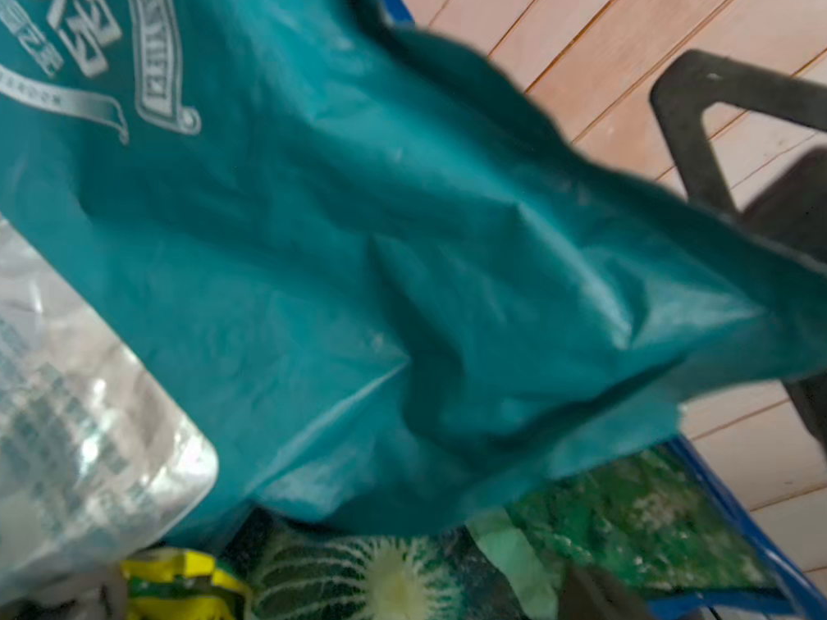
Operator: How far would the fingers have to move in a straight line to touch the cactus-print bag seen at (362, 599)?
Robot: 6.5 centimeters
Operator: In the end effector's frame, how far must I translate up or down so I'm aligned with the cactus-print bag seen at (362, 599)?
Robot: down 5.4 centimeters
